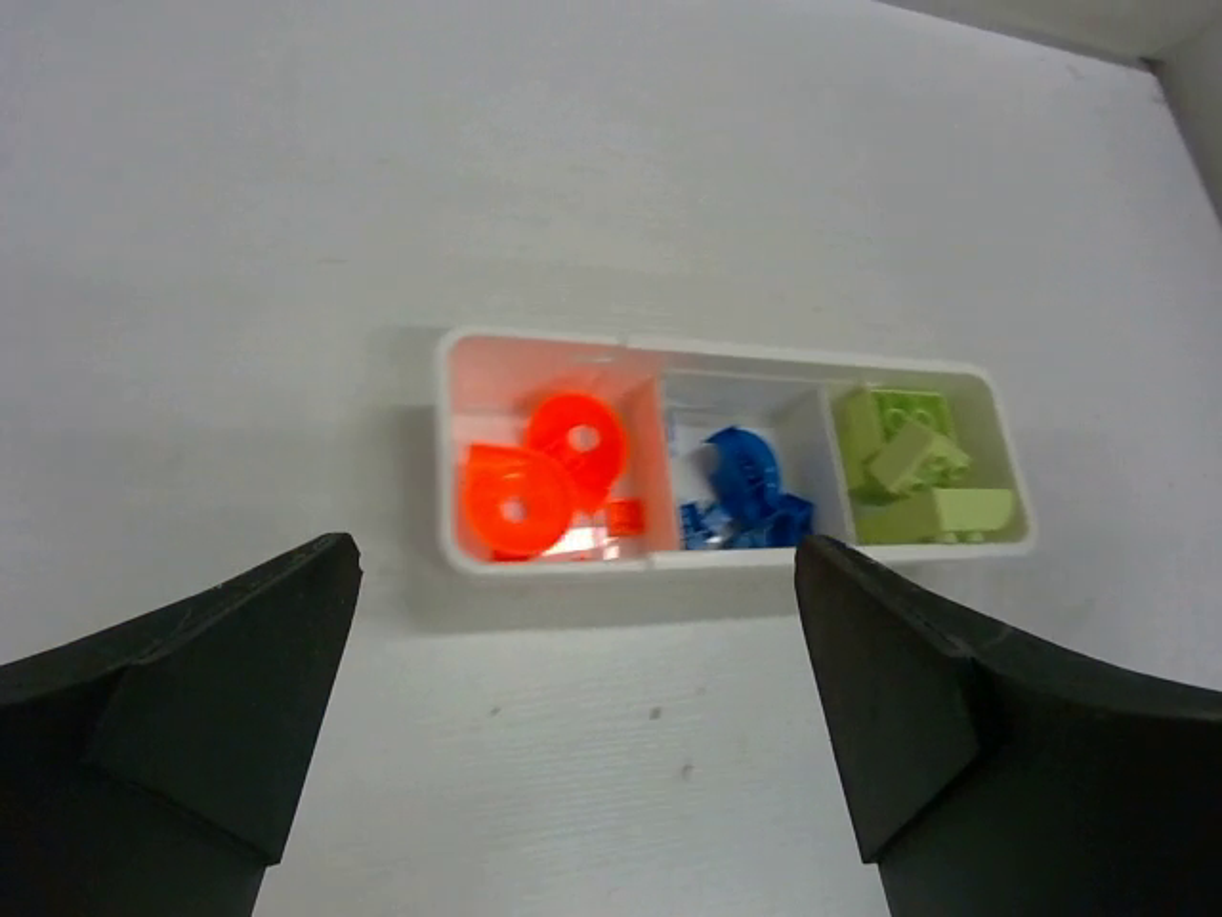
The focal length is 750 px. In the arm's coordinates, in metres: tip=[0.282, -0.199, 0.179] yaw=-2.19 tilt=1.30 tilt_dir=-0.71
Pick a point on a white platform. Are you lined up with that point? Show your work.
White platform: pixel (256, 195)
Spot straight below the gripper: (463, 667)
Gap right in the image ≈ -0.112 m
Gap up in the image ≈ 0.207 m
Image right, in the arm's axes = (cos(yaw), sin(yaw)) = (cos(-2.19), sin(-2.19)) = (-0.580, -0.814)
Image up, in the arm's axes = (-sin(yaw), cos(yaw)) = (0.814, -0.580)
Move = gap right × image right + gap up × image up = -0.112 × (-0.580, -0.814) + 0.207 × (0.814, -0.580) = (0.233, -0.029) m
Goal = tip + move = (0.282, -0.199) + (0.233, -0.029) = (0.515, -0.228) m
Length of the move = √(0.233² + (-0.029)²) = 0.235 m
Lined up (within 0.02 m)? 0.235 ≥ 0.02, so no
